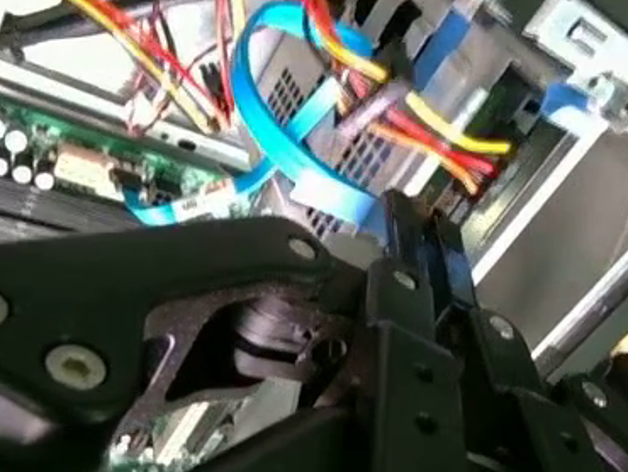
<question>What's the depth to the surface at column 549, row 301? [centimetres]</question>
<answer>about 26.2 centimetres</answer>
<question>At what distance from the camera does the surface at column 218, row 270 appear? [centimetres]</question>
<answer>about 9.6 centimetres</answer>
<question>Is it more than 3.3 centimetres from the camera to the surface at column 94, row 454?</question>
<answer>yes</answer>
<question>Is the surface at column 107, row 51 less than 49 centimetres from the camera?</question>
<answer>yes</answer>
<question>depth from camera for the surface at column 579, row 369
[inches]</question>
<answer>about 9.6 inches</answer>
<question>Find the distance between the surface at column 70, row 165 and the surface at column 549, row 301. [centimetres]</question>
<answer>about 21.1 centimetres</answer>
